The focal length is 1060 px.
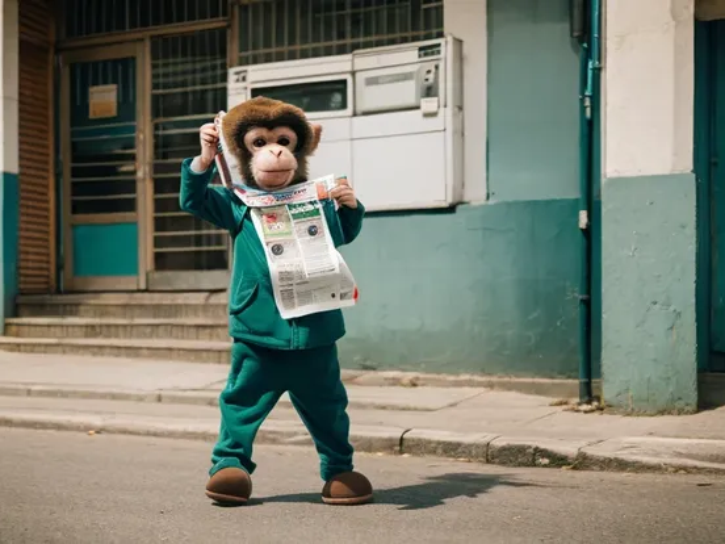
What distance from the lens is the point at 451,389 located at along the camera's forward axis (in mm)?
8635

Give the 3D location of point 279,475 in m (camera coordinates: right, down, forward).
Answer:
(-0.45, 1.10, 5.73)

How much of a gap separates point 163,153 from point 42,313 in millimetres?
2160

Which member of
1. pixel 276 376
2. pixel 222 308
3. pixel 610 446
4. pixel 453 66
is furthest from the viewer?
pixel 222 308

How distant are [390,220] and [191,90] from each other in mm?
3355

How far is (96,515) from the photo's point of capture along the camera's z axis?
458cm

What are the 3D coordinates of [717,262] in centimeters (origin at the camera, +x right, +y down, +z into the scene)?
(266, -7, 804)

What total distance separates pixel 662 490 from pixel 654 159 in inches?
111

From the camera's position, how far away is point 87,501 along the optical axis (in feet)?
16.0

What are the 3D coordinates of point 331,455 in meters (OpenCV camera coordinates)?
(-0.14, 0.84, 4.85)

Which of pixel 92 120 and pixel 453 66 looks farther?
pixel 92 120

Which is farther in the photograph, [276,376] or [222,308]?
[222,308]

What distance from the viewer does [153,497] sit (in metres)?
5.01

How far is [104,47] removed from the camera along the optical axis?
11.8 meters

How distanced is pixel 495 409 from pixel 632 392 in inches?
37.9

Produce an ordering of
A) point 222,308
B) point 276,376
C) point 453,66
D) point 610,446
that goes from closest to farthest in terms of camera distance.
point 276,376 < point 610,446 < point 453,66 < point 222,308

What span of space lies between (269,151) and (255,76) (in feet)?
16.9

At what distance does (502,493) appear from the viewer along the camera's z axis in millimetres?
5234

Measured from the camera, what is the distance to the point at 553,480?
18.5 ft

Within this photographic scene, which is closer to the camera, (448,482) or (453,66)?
(448,482)

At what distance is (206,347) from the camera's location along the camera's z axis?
32.8 ft

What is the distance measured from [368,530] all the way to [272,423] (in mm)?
2881

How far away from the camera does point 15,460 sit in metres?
6.03
